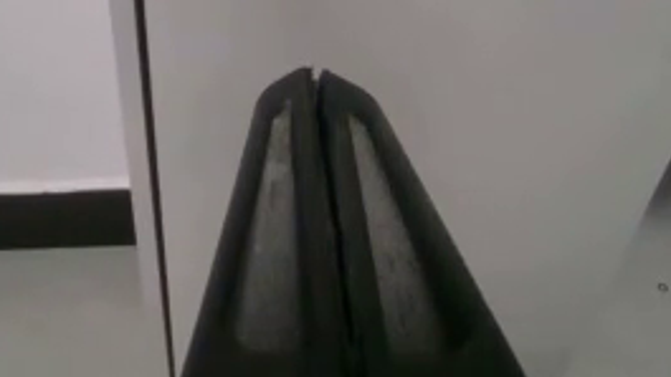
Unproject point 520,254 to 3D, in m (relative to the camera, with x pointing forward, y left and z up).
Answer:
(0.495, -0.105, -0.037)

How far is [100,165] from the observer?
31.84 inches

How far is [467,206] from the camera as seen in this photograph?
17.90 inches

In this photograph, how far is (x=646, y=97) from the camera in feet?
1.37

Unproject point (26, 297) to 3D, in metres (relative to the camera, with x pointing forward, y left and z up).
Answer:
(0.820, 0.313, -0.110)

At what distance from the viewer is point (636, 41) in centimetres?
39.1

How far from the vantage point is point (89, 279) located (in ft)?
2.76

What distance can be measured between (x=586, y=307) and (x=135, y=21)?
13.80 inches

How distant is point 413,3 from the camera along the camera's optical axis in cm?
35.3

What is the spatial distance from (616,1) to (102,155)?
21.84 inches

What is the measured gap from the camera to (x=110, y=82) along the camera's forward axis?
734mm

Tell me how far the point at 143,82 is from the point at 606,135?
23.4 centimetres

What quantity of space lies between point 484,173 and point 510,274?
0.09 m

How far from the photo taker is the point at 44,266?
33.37 inches

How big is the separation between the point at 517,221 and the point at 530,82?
0.10 metres

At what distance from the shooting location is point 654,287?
0.72 meters

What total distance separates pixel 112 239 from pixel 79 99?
0.18m

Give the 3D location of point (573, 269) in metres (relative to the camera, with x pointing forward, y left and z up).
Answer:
(0.514, -0.140, -0.047)
